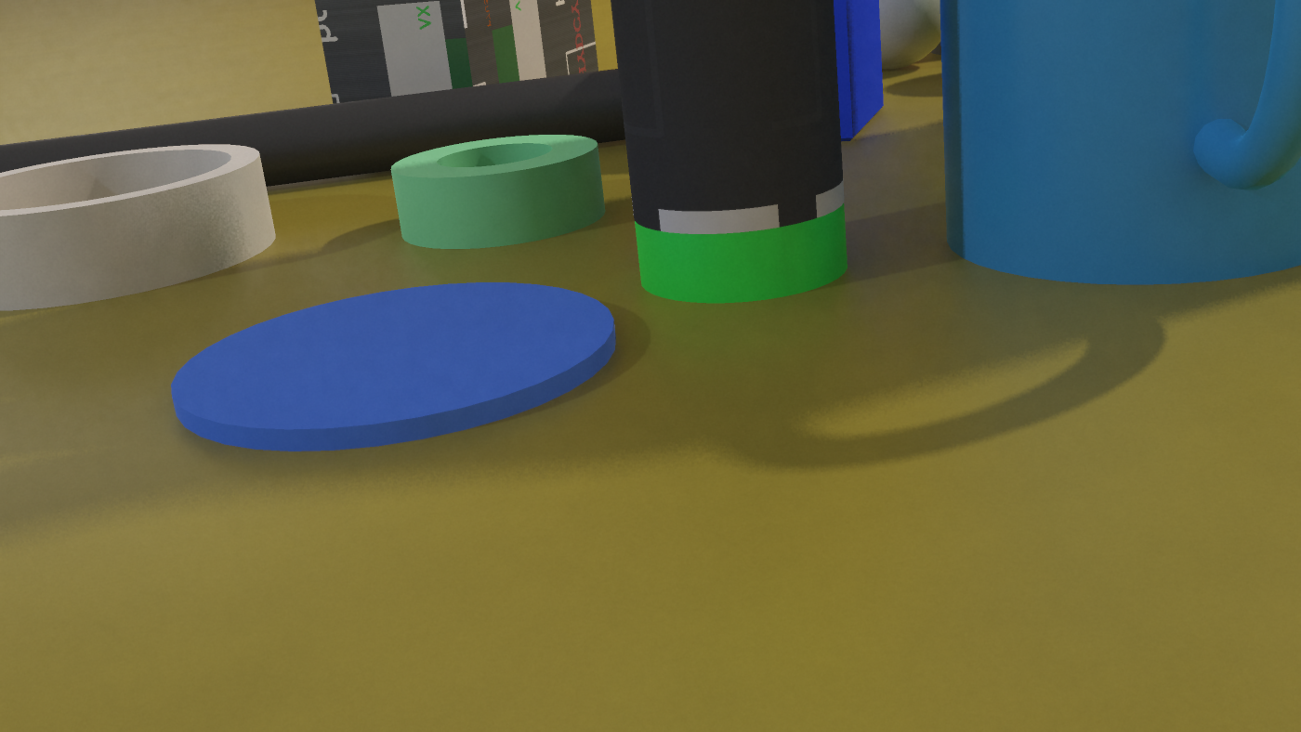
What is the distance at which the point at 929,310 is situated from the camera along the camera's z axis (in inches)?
10.42

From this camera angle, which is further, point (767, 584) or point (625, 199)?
point (625, 199)

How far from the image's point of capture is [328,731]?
0.483 ft

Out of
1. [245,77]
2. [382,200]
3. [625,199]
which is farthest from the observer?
[245,77]

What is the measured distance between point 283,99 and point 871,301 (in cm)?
51.0

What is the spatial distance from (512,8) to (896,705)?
1.446 feet

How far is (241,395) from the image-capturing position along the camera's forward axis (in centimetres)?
24.6

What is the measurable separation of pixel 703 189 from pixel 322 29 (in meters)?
0.293

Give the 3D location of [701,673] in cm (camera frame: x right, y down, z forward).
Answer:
(0.6, 3.4, 15.1)

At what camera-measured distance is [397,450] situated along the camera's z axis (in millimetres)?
223

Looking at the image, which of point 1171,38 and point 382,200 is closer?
point 1171,38

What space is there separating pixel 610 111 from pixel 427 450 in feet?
0.870

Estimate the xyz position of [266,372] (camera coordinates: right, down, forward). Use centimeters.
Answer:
(-7.3, 0.1, 25.7)

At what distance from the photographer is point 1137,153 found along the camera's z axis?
25.8 cm

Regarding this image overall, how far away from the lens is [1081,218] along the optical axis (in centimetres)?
26.7

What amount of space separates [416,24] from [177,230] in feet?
0.614

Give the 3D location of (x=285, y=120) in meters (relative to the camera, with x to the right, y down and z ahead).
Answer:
(-0.122, -0.083, 0.453)

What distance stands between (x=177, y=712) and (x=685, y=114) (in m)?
0.161

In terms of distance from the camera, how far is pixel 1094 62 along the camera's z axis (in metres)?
0.256

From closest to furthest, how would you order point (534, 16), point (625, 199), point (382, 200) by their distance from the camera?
point (625, 199)
point (382, 200)
point (534, 16)

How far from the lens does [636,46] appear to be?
27.4 cm

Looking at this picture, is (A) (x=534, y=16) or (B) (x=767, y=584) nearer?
(B) (x=767, y=584)

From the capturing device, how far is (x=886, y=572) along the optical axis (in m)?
0.168
